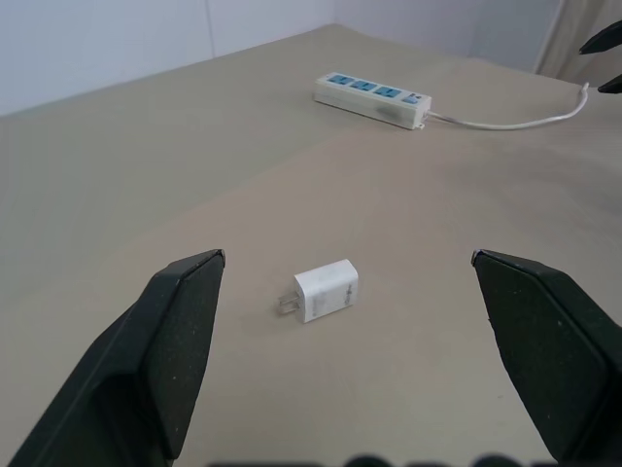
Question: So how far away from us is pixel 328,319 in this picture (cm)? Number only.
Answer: 29.5

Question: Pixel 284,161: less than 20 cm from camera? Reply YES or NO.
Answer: NO

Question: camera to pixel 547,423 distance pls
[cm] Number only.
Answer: 7.2

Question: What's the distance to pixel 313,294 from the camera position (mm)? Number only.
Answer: 273

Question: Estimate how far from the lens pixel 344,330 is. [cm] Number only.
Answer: 28.8

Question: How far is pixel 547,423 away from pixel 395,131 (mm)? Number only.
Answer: 507

